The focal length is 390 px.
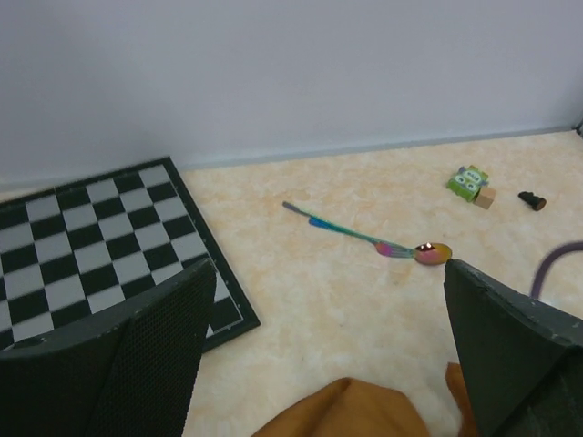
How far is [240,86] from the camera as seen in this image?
0.578m

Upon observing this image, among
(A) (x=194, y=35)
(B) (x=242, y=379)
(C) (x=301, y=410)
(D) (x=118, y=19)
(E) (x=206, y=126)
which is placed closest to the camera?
(C) (x=301, y=410)

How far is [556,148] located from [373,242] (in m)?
0.487

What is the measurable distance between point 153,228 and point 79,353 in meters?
0.482

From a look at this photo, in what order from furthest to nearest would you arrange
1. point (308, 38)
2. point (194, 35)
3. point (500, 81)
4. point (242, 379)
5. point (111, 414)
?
1. point (500, 81)
2. point (308, 38)
3. point (194, 35)
4. point (242, 379)
5. point (111, 414)

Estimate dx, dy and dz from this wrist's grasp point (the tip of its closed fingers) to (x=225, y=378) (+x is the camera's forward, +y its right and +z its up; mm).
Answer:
(287, -85, -155)

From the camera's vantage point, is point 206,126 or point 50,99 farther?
point 206,126

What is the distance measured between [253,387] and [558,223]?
548 mm

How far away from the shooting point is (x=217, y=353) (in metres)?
0.453

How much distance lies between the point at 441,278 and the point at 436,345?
10.1 centimetres

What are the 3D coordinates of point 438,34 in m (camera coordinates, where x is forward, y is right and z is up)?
(0.582, 0.226, 0.284)

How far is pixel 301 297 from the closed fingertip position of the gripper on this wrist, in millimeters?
365

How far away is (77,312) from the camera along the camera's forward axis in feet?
1.490

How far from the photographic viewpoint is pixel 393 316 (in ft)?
1.612

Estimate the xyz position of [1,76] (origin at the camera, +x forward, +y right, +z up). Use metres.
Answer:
(0.500, -0.343, 0.169)

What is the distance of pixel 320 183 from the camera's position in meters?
0.637

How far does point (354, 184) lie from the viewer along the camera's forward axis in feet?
2.107

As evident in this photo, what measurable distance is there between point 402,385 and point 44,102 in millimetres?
565

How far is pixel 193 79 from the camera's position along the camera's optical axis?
0.555m

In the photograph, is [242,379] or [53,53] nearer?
[242,379]

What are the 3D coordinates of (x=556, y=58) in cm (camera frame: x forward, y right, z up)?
(66.9, 48.4, 29.3)

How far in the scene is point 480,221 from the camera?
60.4 cm

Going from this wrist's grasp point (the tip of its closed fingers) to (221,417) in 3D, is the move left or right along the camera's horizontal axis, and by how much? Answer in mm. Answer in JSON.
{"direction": "left", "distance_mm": 85}

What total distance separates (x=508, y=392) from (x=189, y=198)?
1.727 ft

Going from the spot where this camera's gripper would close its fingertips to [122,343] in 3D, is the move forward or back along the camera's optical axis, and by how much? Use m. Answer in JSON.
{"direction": "back", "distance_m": 0.062}

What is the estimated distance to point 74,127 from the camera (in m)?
0.569

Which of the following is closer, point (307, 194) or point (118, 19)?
point (118, 19)
